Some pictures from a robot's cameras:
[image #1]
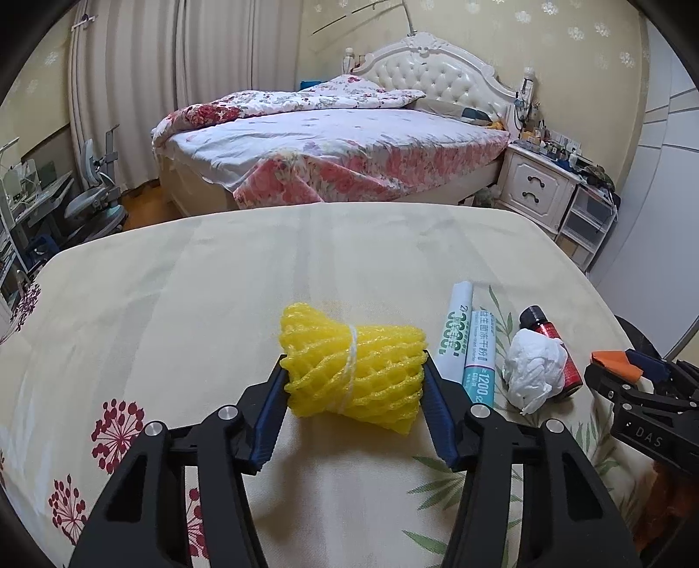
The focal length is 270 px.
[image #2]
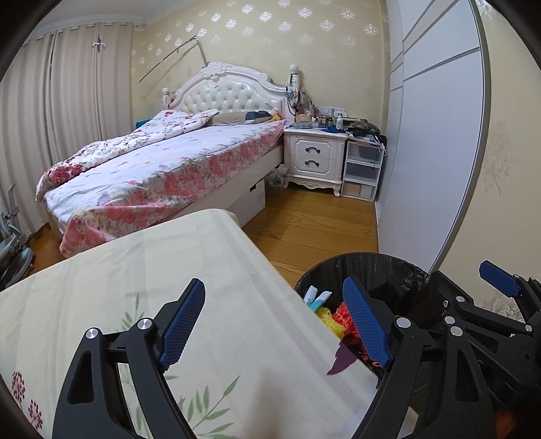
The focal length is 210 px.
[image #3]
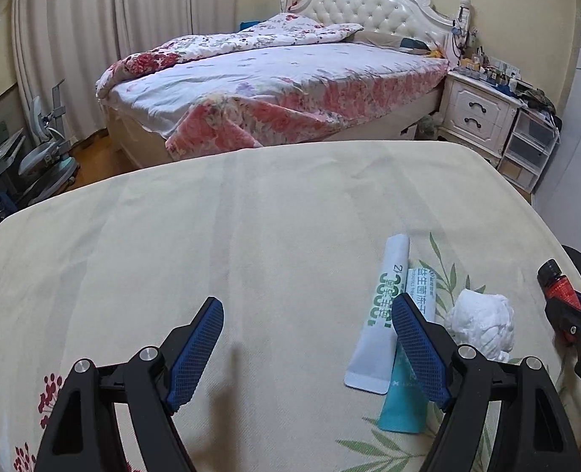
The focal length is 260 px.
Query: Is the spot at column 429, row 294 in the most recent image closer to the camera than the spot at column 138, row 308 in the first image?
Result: Yes.
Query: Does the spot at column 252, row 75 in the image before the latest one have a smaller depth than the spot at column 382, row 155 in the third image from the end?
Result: No.
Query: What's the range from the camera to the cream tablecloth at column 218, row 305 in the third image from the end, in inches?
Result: 7 in.
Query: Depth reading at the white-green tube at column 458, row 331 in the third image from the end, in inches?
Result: 6 in.
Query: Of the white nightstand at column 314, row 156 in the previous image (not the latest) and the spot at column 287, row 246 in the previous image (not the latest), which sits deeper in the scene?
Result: The white nightstand at column 314, row 156 in the previous image (not the latest).
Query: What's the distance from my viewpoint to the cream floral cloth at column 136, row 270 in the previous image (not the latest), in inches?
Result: 9 in.
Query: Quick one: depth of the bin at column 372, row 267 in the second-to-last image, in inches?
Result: 13 in.
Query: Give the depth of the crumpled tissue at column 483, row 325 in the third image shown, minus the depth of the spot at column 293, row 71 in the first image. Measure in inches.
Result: -83 in.
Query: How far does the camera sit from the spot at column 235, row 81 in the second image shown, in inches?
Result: 71 in.
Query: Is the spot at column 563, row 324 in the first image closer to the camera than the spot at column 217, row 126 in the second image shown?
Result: Yes.
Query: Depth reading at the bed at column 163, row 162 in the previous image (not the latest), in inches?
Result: 28 in.
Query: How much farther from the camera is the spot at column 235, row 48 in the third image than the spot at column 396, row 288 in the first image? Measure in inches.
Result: 32 in.
